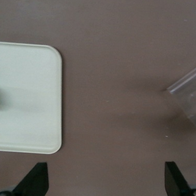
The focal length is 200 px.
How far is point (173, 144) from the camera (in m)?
0.512
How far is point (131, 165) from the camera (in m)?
0.526
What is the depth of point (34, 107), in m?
0.478
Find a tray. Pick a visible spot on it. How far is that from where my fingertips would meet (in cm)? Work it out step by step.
Where the fingertips would meet: at (107, 163), depth ≈ 15.5 cm
Tray: at (29, 125), depth ≈ 49.0 cm
Forward = object depth - fingertip depth = 49.0 - 15.5 = 33.5 cm
Right of the fingertips ≈ -21.2 cm
Down from the fingertips ≈ 2.3 cm
Straight-line distance = sqrt(forward^2 + right^2 + down^2) = sqrt(33.5^2 + (-21.2)^2 + 2.3^2) = 39.7 cm
